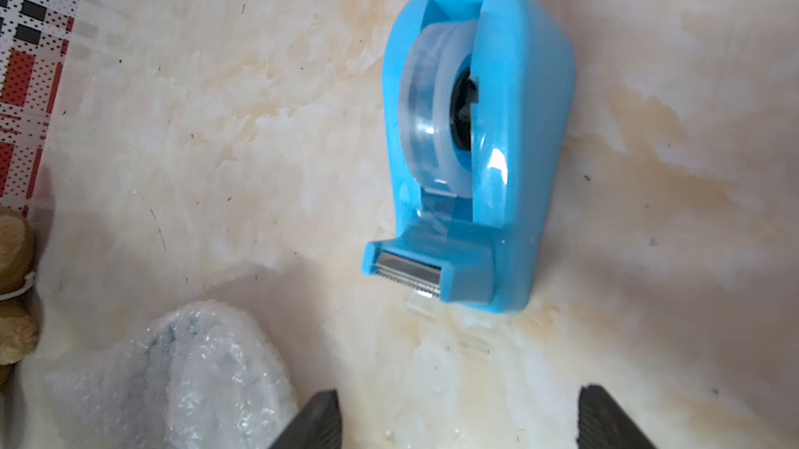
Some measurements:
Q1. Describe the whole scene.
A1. A blue dispenser holding a roll of clear tape stands on a cream surface with tan patches. At the lower left is a crumpled piece of clear bubble wrap, and along the left edge are some brown, cork-like objects and a red, black and white patterned material. Two dark gripper tips poke in at the bottom.

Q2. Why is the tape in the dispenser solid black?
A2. The tape isn't black; it is clear.

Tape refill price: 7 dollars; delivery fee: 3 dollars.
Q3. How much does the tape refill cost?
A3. 7 dollars

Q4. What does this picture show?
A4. A blue tape dispenser sits on a cream, marbled surface, with some bubble wrap and other items toward the left side.

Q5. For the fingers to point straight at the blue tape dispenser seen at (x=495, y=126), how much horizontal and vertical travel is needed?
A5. Right by 1.2 cm; up by 5.5 cm

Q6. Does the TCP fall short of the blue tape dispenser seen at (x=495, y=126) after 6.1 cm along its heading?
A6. No

